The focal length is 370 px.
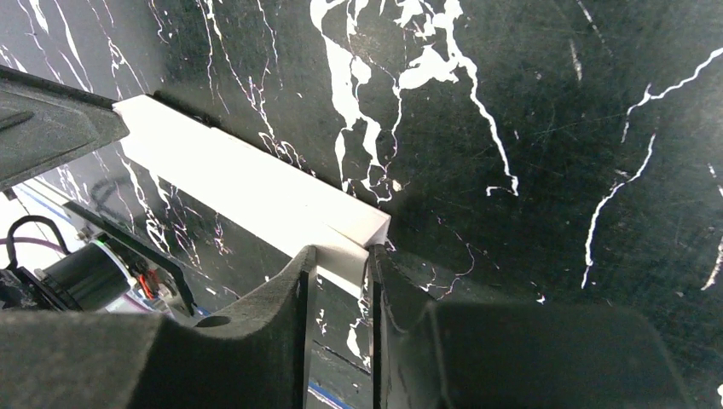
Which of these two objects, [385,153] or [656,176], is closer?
[656,176]

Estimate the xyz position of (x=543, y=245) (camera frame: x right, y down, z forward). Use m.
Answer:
(0.059, 0.012, 0.121)

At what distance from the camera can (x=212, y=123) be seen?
183mm

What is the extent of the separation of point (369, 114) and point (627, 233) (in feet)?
0.29

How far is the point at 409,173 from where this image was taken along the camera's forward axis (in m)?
0.13

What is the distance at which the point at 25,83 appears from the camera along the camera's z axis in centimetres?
16.2

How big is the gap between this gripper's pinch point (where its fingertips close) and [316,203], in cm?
2.2

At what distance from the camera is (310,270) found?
0.12m

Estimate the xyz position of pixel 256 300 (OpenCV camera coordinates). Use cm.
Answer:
(-2.5, 2.2, 8.8)

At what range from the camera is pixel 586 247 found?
0.371 ft

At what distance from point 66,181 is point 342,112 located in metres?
0.38

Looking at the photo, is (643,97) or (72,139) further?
(72,139)

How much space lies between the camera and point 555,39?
8.9cm

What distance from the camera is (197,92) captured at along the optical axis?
0.577 ft

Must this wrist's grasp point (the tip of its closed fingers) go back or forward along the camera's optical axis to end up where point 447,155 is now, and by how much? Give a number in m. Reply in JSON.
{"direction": "back", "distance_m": 0.027}

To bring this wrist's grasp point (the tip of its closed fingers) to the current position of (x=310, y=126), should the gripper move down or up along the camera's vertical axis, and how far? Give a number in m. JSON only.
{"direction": "up", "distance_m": 0.050}

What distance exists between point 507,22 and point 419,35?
0.081 ft

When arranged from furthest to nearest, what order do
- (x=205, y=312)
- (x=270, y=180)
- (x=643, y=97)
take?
(x=205, y=312) > (x=270, y=180) > (x=643, y=97)

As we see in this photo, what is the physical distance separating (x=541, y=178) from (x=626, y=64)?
36 millimetres

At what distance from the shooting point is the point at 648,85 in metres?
0.08

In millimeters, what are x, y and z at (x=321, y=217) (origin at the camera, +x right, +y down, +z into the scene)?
(-16, 4, 144)

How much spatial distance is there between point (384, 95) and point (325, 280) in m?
0.12

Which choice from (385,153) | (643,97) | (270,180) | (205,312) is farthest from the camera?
(205,312)

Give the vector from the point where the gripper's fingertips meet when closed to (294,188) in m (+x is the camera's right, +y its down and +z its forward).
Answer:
(-0.020, -0.026, 0.005)

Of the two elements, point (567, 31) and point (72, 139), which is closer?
point (567, 31)

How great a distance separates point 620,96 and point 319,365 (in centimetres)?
25.4

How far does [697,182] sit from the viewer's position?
89 mm
